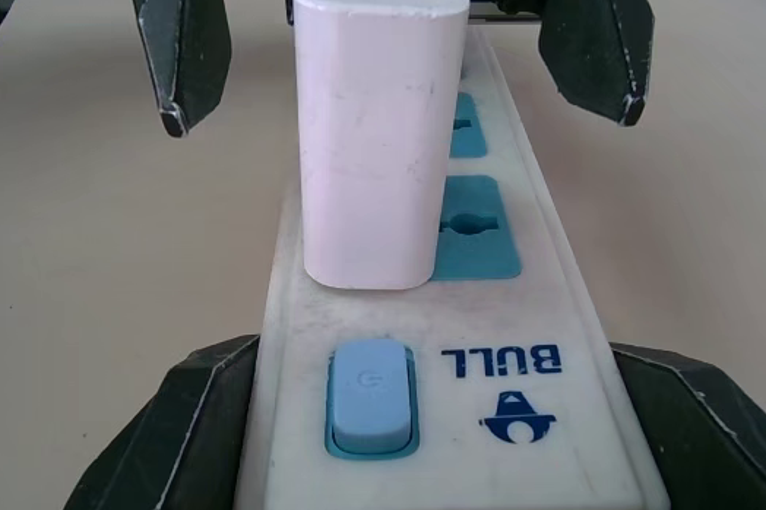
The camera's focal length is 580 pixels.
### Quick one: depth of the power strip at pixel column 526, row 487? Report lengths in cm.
7.3

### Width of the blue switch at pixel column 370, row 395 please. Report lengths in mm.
12

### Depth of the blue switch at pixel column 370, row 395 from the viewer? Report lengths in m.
0.080

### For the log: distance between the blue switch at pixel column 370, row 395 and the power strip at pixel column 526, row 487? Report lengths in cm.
2.4

